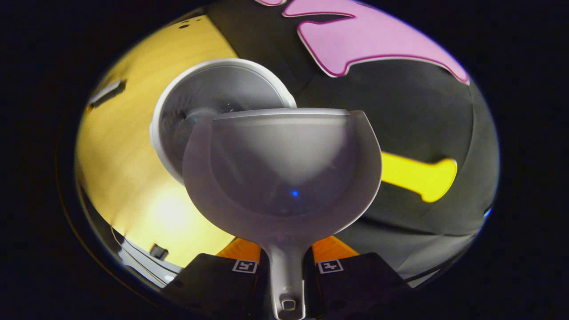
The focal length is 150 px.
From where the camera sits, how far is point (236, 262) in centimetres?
6.2

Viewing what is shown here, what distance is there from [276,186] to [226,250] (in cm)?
8.8

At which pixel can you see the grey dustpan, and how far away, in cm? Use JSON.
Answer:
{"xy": [284, 173], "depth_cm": 14.7}

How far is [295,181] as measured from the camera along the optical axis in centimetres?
14.7

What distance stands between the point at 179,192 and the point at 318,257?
308 mm

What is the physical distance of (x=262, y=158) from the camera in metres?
0.147

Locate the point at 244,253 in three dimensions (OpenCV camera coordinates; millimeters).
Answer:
(-28, 70, 76)

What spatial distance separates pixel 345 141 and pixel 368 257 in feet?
0.431

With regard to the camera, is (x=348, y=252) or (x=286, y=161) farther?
(x=286, y=161)

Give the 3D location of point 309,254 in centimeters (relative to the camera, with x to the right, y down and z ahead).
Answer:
(1.7, 7.1, 7.9)

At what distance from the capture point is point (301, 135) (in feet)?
0.478

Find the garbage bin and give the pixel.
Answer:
(213, 93)

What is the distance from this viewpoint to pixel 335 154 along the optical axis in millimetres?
148

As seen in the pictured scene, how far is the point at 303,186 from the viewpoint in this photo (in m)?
0.146

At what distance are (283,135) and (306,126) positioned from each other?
1.08 inches

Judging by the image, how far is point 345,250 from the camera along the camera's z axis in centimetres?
7.5

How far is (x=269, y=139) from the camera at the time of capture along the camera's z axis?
146 millimetres
